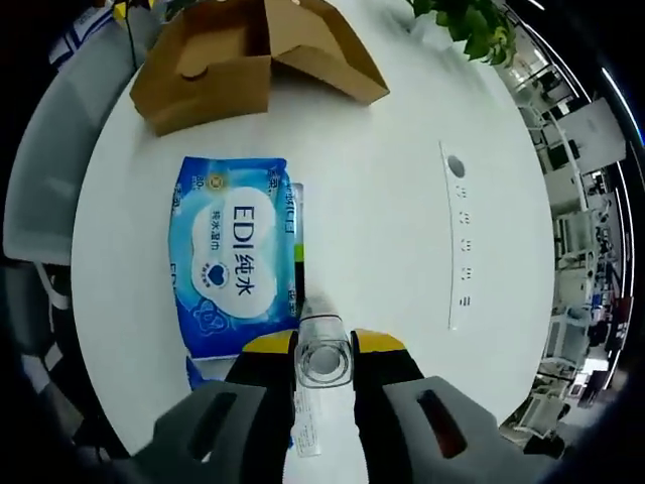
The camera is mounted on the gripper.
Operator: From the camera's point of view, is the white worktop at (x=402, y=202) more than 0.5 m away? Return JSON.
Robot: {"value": false}
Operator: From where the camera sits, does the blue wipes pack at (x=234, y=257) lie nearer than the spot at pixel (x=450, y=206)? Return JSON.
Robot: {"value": true}
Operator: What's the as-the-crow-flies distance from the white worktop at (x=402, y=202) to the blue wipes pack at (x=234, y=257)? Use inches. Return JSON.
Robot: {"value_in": 7.9}
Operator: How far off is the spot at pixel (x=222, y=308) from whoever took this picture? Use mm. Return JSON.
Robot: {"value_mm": 157}
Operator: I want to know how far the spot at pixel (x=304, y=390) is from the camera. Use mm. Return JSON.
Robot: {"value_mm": 196}
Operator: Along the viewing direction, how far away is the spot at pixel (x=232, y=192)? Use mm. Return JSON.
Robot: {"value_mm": 171}
